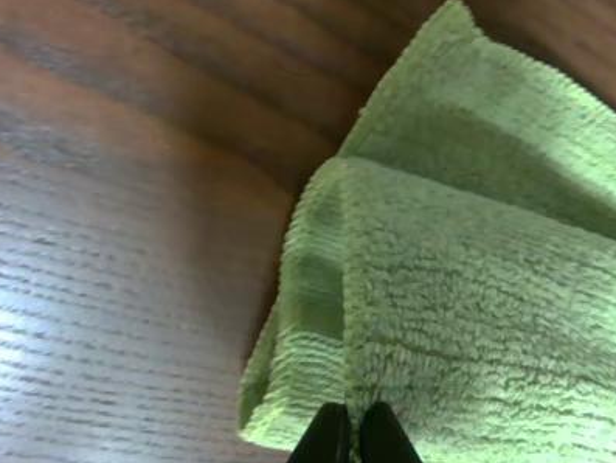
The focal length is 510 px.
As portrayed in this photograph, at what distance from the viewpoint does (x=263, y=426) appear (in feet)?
0.467

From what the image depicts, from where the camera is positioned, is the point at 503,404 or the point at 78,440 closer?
the point at 503,404

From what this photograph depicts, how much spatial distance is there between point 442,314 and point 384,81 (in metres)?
0.062

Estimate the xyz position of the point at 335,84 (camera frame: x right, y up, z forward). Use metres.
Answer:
(0.008, 0.039, 0.137)

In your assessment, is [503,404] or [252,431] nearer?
[503,404]

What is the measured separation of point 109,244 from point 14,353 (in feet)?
0.120

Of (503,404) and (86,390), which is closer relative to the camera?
(503,404)

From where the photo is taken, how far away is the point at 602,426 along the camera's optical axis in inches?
5.13

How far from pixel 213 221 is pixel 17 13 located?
0.063 m

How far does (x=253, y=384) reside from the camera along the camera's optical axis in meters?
0.144

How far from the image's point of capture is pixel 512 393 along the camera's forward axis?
117 mm

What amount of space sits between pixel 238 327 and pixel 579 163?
0.378 ft

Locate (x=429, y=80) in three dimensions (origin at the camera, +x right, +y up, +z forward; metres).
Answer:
(0.033, 0.040, 0.134)

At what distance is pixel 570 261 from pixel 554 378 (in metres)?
0.031

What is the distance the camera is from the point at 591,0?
5.92 inches

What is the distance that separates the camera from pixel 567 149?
0.487ft

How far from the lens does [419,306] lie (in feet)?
0.351

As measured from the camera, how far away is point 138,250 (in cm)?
13.4

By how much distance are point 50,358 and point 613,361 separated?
0.499ft

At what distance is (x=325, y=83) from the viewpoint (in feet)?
0.448

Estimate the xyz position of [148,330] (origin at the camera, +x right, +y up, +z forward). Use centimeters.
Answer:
(-4.3, -2.7, 13.9)
